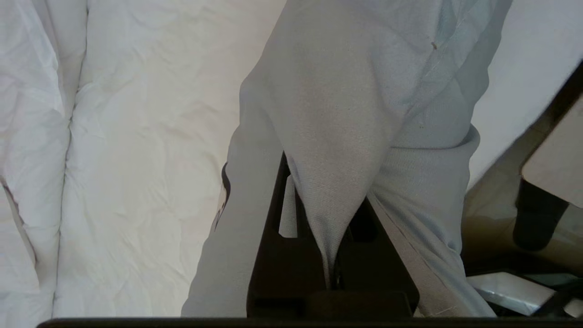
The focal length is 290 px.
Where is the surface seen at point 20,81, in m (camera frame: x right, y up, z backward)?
(-0.678, 0.209, -0.727)

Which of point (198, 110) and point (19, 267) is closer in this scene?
point (198, 110)

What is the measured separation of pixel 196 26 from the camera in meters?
0.642

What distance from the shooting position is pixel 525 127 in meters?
0.409

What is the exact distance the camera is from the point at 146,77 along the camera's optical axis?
0.732 metres

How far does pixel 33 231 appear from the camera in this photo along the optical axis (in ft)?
3.236

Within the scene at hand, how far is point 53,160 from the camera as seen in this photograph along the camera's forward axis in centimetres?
92.0

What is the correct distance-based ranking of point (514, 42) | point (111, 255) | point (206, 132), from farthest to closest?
1. point (111, 255)
2. point (206, 132)
3. point (514, 42)

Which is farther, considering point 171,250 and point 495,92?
point 171,250

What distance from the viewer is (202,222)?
2.331 ft

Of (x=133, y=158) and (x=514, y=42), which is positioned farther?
(x=133, y=158)

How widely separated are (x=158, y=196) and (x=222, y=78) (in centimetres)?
36.6

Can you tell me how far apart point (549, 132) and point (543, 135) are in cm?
1.3

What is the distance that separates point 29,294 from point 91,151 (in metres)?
0.512

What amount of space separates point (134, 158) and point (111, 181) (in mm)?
139

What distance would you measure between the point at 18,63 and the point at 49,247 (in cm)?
66.1

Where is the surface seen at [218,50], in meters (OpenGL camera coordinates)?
(-0.157, 0.245, -0.624)

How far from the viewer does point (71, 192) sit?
38.29 inches

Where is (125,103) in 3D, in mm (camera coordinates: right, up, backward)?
(-449, 165, -784)

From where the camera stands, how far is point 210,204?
0.688 metres

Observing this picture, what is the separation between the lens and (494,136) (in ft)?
1.375

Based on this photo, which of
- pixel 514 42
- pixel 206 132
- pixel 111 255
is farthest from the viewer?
pixel 111 255

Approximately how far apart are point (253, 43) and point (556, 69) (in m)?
0.485
